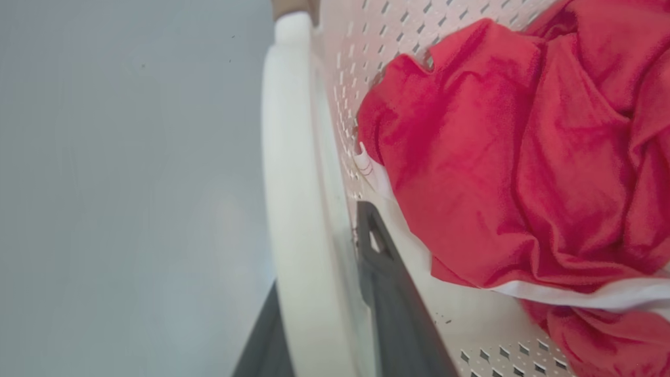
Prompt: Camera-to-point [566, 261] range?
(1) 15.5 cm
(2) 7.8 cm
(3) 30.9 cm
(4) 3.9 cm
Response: (1) 15.5 cm

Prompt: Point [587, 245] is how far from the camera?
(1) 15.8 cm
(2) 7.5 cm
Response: (1) 15.8 cm

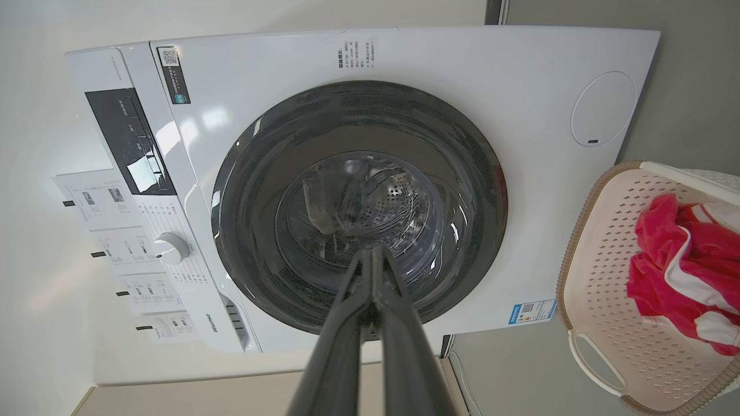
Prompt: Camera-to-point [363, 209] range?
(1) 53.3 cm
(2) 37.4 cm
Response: (1) 53.3 cm

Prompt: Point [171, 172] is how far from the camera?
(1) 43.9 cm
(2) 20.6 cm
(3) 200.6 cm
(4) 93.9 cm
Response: (1) 43.9 cm

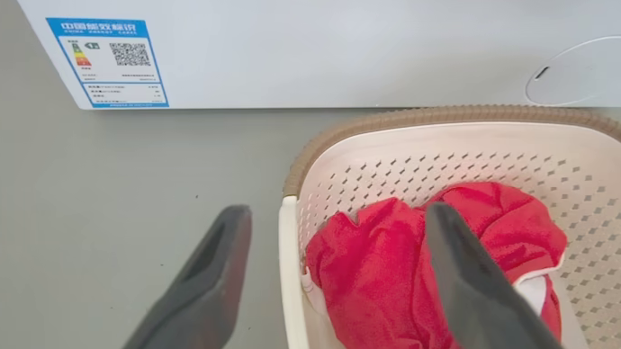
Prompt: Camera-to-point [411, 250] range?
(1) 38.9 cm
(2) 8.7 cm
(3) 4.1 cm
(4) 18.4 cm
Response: (1) 38.9 cm

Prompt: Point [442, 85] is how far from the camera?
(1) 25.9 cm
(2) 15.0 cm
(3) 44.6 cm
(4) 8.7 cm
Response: (3) 44.6 cm

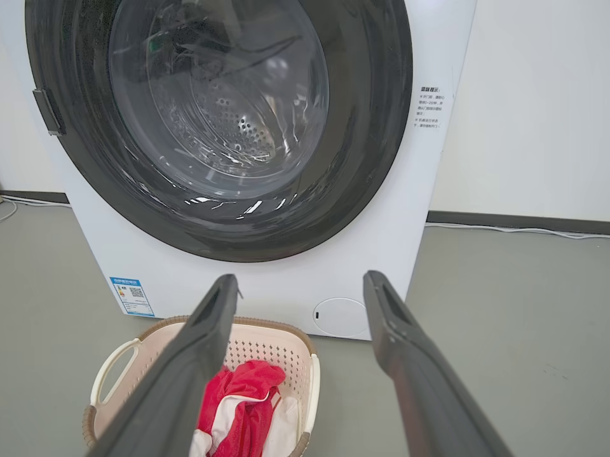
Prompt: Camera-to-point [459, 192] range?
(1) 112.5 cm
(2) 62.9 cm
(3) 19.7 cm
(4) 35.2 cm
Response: (1) 112.5 cm

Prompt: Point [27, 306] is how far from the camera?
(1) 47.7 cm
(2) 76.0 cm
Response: (2) 76.0 cm

